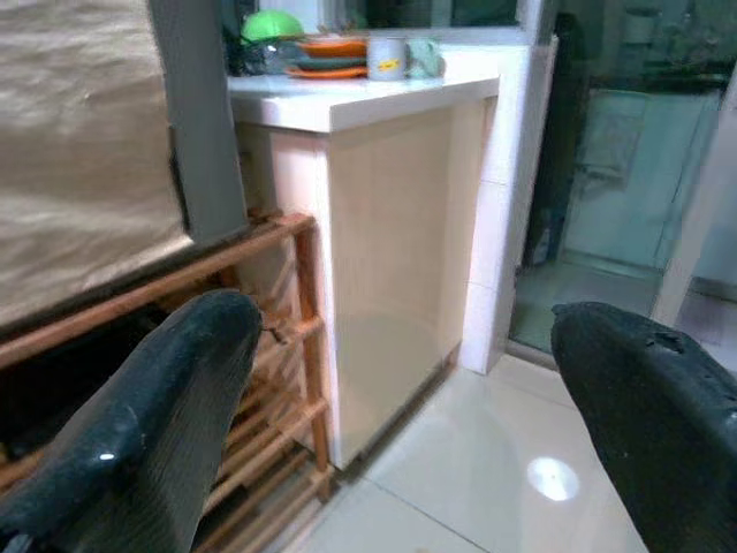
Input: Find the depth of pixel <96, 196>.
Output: 46.1 centimetres
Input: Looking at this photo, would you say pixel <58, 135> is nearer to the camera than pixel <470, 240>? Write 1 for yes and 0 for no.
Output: 1
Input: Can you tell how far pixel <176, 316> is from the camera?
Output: 8.2 centimetres
